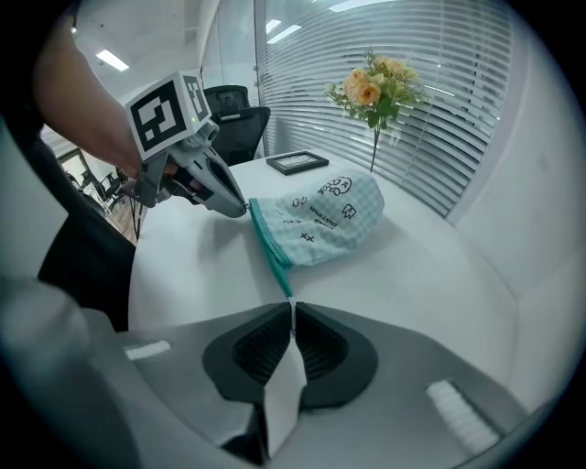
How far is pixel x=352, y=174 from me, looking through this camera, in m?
Estimated at 0.178 m.
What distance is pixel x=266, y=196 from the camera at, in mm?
Looks like 271 mm.
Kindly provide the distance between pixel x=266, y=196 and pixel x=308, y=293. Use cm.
20.0 cm
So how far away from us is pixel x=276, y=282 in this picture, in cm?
Depth: 15.6 cm.
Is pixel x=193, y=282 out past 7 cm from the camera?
yep
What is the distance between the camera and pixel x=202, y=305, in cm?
Estimated at 13.3 cm.
